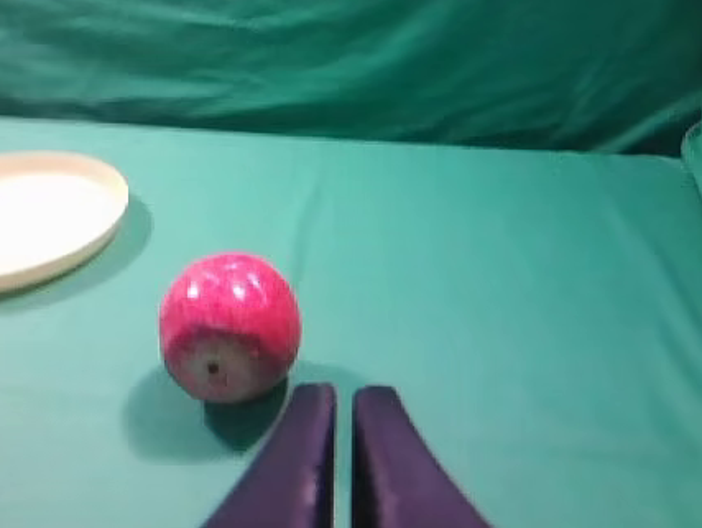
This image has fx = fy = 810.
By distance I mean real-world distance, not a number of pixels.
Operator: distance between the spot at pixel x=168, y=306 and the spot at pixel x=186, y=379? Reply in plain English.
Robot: The straight-line distance between the spot at pixel x=168, y=306 and the spot at pixel x=186, y=379 is 3.9 centimeters.
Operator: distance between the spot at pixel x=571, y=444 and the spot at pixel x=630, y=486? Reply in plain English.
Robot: The straight-line distance between the spot at pixel x=571, y=444 and the spot at pixel x=630, y=486 is 3.5 centimeters.
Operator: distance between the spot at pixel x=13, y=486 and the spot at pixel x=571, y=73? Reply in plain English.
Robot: The straight-line distance between the spot at pixel x=13, y=486 and the spot at pixel x=571, y=73 is 54.1 centimeters.
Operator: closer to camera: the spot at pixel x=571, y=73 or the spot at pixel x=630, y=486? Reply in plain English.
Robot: Between the spot at pixel x=630, y=486 and the spot at pixel x=571, y=73, the nearer to the camera turns out to be the spot at pixel x=630, y=486.
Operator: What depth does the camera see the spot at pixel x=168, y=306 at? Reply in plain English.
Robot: The distance from the camera to the spot at pixel x=168, y=306 is 43.1 centimeters.
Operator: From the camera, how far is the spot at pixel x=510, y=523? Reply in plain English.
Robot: The spot at pixel x=510, y=523 sits 39.5 centimeters from the camera.
